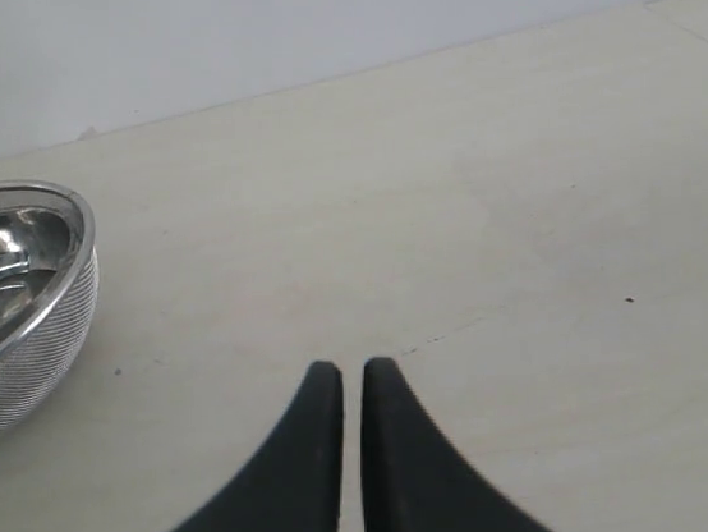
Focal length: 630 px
The depth of the point at (22,257) is 40.6 cm.
The camera is separated from the point at (9,45) by 58.0 cm.
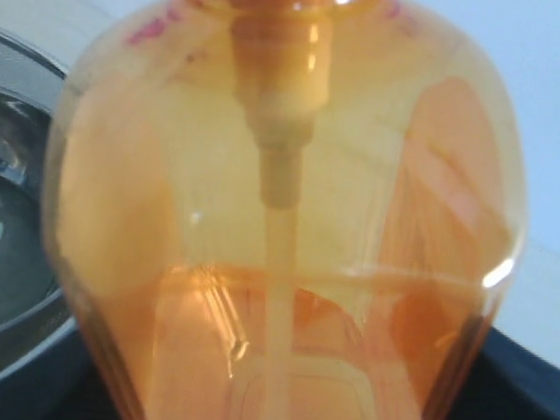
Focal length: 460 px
The depth of the point at (18,75) is 22.1 cm.
The camera is separated from the point at (547,200) by 48.6 cm.
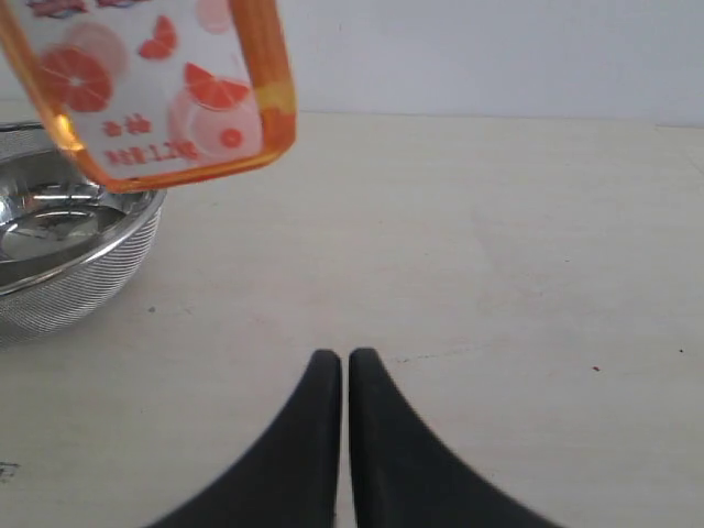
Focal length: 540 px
The depth of the point at (296,63) is 63.1 cm.
The camera is separated from the point at (691,177) by 56.6 cm.
